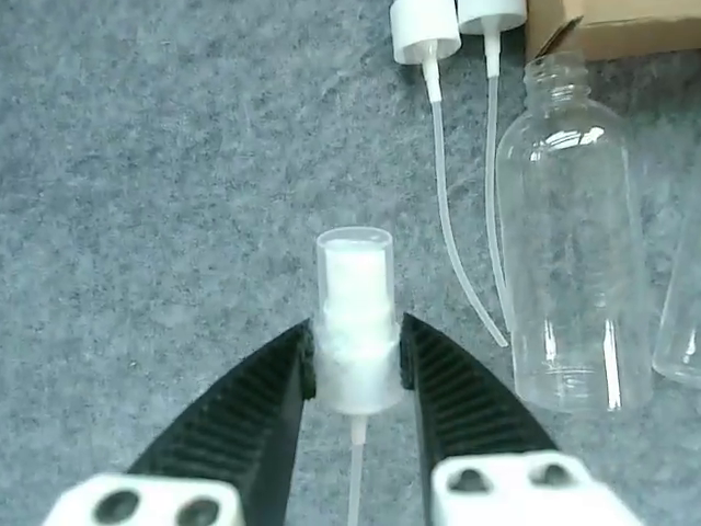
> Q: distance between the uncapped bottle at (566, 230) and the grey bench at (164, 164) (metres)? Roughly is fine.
0.15 metres
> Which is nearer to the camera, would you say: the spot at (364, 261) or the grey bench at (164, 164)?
the spot at (364, 261)
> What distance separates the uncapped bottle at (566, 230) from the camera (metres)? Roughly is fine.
0.18 metres
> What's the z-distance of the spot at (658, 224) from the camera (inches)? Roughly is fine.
7 inches
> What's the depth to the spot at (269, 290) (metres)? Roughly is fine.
0.19 metres
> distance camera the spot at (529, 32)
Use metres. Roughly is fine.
0.16 metres
